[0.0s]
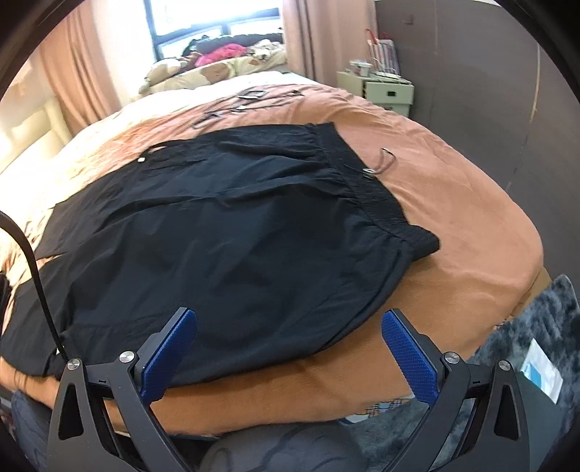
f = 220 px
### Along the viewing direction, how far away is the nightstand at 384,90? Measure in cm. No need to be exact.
123

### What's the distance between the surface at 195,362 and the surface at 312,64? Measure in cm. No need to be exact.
179

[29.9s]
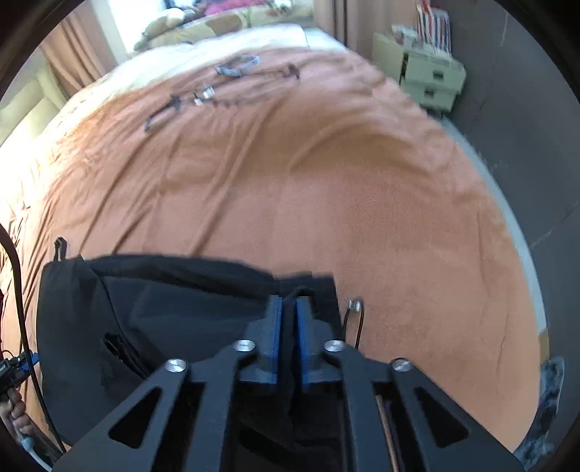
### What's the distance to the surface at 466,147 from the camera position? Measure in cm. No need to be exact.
102

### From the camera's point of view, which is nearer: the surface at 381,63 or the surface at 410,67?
surface at 410,67

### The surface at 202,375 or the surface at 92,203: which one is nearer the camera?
surface at 202,375

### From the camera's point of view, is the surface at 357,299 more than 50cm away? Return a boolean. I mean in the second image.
False

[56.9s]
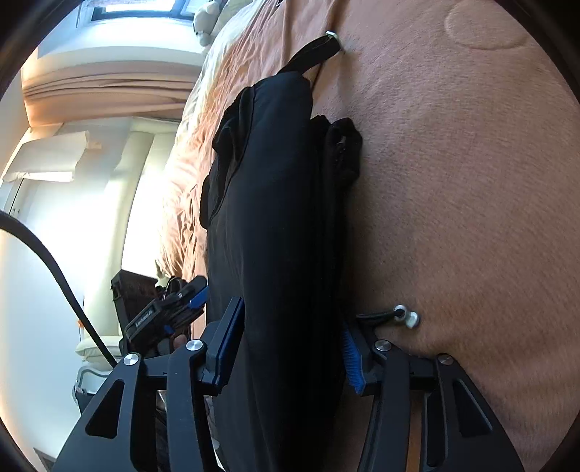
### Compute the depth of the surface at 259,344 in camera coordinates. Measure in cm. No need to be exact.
8

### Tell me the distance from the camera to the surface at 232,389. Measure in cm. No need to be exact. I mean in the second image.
6

